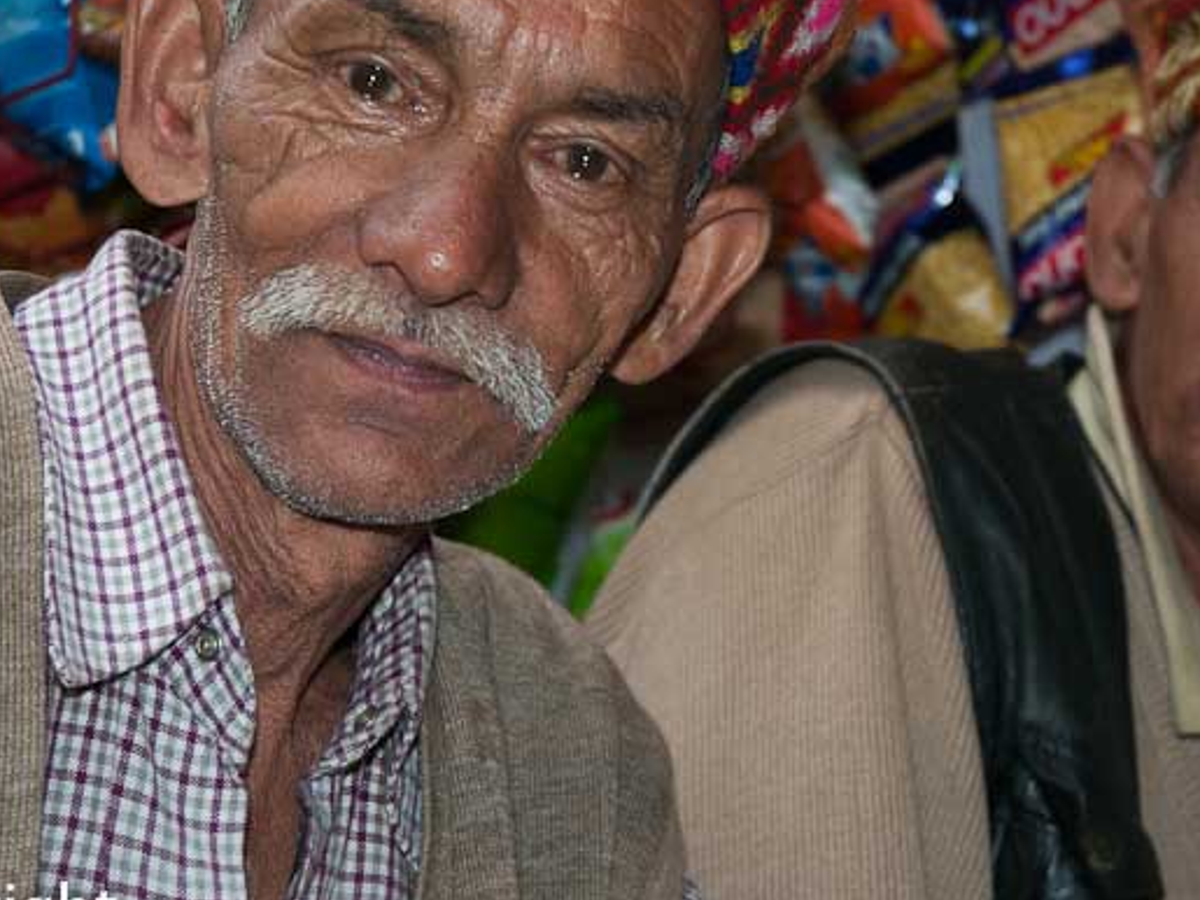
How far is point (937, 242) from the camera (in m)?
3.275
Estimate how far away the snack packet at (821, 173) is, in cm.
312.9
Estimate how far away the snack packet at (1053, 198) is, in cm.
325.4
